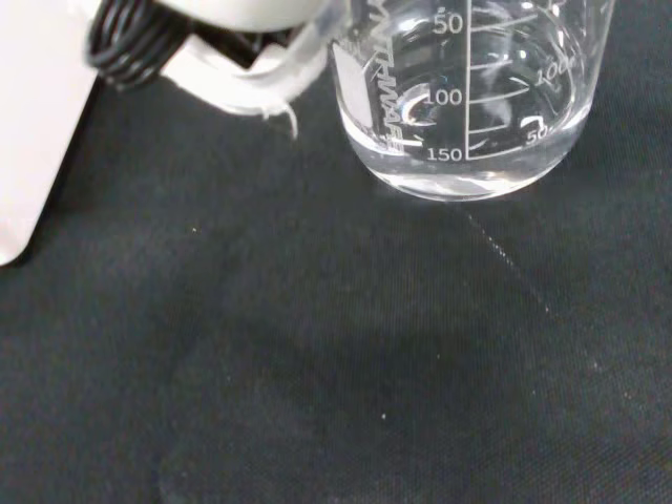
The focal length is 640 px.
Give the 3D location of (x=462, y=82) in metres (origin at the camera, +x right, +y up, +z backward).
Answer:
(0.024, 0.034, -0.127)

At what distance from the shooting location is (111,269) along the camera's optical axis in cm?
16.3

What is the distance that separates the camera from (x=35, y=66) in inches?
6.68

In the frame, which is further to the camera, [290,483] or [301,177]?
[301,177]

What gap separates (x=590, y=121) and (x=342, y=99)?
0.216ft

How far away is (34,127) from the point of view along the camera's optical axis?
168 millimetres

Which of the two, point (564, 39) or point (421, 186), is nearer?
point (564, 39)

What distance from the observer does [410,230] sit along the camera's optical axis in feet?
0.510

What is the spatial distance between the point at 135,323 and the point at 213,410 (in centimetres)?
3.1

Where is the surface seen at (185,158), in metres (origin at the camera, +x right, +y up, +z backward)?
(-0.043, 0.027, -0.180)

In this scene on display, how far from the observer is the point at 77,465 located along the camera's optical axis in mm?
136

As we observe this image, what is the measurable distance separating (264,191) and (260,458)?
7.0 centimetres

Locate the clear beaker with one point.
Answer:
[467, 100]

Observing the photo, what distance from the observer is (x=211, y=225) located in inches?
6.53

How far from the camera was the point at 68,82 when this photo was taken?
183mm

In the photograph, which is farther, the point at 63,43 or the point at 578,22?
the point at 63,43

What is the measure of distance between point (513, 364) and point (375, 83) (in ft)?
0.214

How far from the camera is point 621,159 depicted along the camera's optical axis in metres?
0.158

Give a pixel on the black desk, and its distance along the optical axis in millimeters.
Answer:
[314, 345], 142 millimeters
